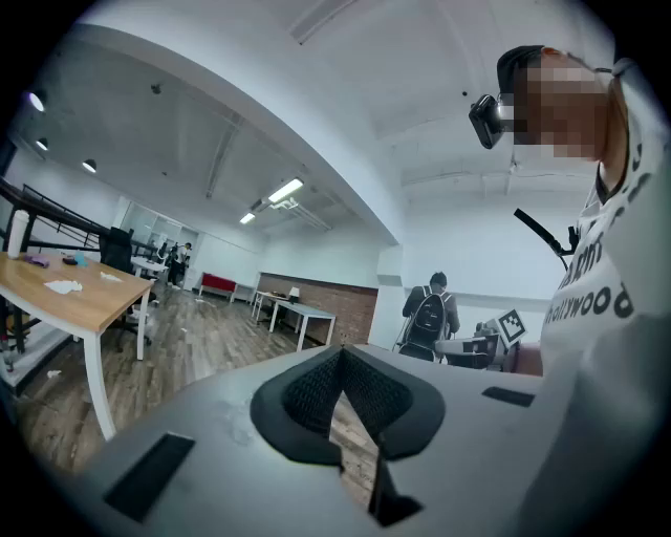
So how far away from us is the backpack in this picture? Spell it out. Not visible? Then just say 'N/A'.
four feet
Does the spot at [307, 128] or the spot at [428, 272] sit farther from the camera?
the spot at [428, 272]
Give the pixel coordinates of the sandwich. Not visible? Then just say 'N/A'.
N/A
